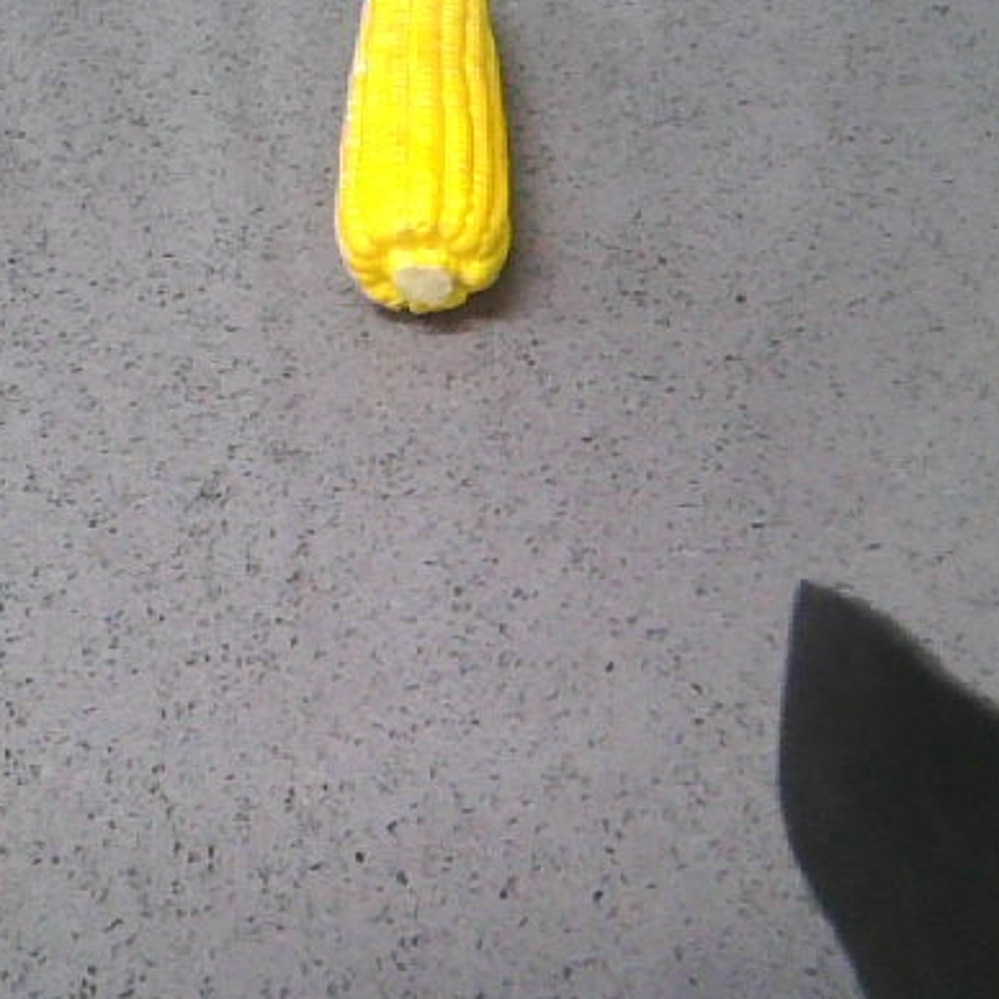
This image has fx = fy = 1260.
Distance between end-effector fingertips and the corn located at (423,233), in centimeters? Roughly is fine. The gap between the jaw tips and the corn located at (423,233) is about 24 cm.
